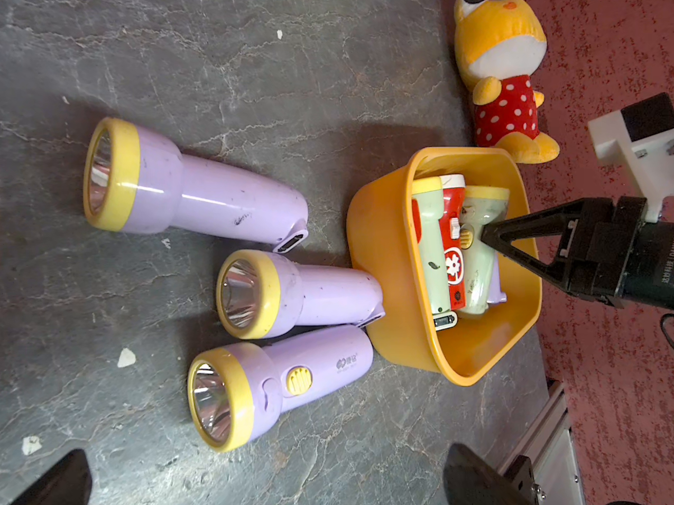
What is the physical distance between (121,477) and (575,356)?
27.30 inches

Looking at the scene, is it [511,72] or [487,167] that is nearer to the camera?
[487,167]

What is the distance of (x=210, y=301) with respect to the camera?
0.20m

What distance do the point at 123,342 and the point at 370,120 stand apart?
0.28 metres

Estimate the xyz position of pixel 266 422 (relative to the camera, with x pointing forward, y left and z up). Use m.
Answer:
(0.165, 0.034, -0.076)

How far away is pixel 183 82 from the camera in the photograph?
0.20 meters

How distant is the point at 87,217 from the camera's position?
0.471 feet

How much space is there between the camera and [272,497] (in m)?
0.21

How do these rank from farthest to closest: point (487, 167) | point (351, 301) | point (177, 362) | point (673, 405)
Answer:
1. point (673, 405)
2. point (487, 167)
3. point (351, 301)
4. point (177, 362)

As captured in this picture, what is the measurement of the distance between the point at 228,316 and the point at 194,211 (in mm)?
61

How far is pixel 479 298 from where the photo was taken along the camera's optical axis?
375 mm

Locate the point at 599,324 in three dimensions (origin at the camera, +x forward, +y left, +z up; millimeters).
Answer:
(630, -387, -104)

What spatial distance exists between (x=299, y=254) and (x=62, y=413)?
166mm

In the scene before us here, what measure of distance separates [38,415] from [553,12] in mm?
772

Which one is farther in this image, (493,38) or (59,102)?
(493,38)

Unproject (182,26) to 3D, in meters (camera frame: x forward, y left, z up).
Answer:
(0.207, 0.095, 0.130)

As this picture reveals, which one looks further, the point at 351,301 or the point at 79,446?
the point at 351,301

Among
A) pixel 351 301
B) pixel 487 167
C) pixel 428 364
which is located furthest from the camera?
pixel 487 167

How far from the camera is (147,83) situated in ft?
0.61

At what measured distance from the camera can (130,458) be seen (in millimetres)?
152

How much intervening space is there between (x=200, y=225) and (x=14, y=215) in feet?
0.26

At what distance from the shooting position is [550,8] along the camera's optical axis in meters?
0.62

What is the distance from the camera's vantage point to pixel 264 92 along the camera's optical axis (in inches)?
9.88
